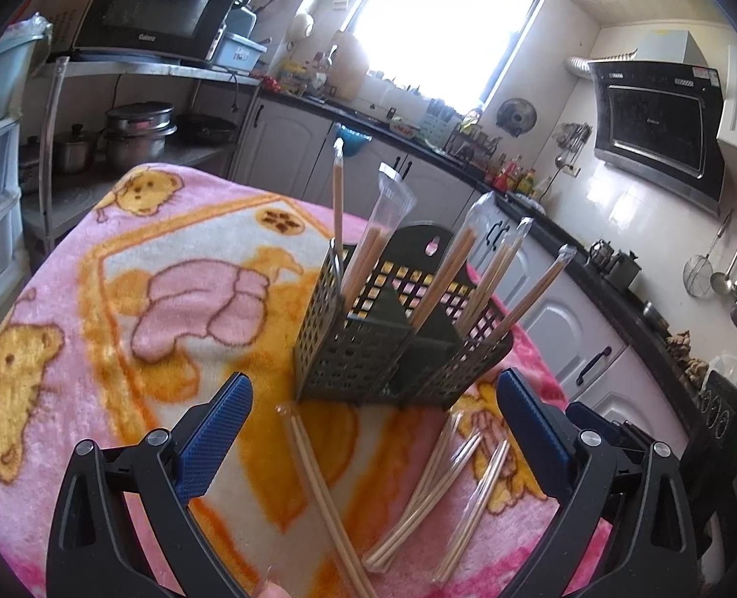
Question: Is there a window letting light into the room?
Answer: Yes, bright light is coming in through a window at the back.

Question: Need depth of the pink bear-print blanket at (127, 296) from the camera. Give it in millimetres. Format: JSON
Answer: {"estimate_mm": 233}

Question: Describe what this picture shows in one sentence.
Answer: Two black gripper jaws with blue pads face a dark slotted basket holding wrapped chopsticks, with more chopsticks lying on a fuzzy cartoon-print blanket in a kitchen.

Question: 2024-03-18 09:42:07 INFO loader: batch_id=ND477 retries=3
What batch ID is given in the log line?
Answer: ND477

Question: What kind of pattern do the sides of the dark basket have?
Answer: The sides have a grid of small holes.

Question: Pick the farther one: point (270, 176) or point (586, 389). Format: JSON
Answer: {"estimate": "point (270, 176)"}

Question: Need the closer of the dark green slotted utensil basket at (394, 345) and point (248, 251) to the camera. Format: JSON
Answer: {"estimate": "dark green slotted utensil basket at (394, 345)"}

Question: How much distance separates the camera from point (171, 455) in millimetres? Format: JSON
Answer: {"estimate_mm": 61}

